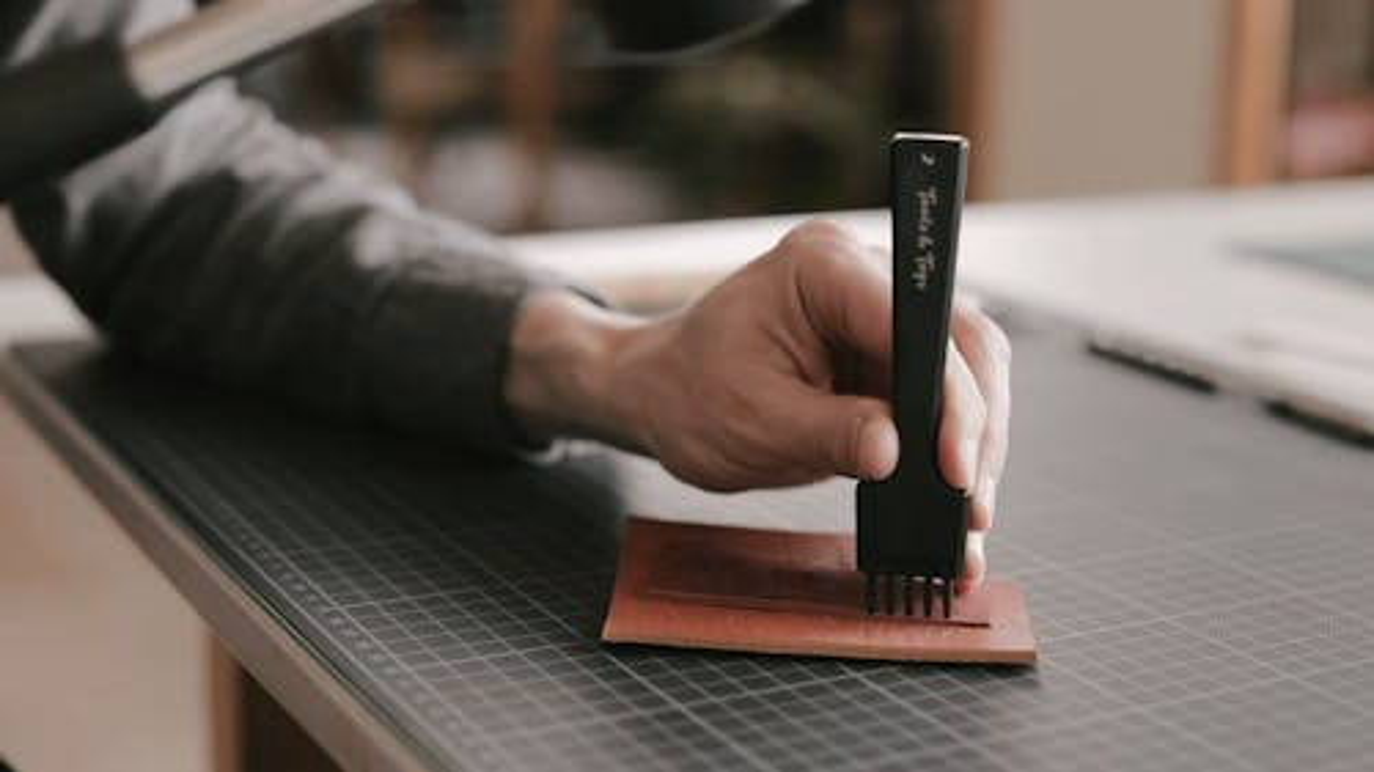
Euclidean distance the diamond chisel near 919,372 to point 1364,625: 14 centimetres.
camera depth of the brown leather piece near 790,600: 85 centimetres.
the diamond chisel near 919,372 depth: 82 centimetres.
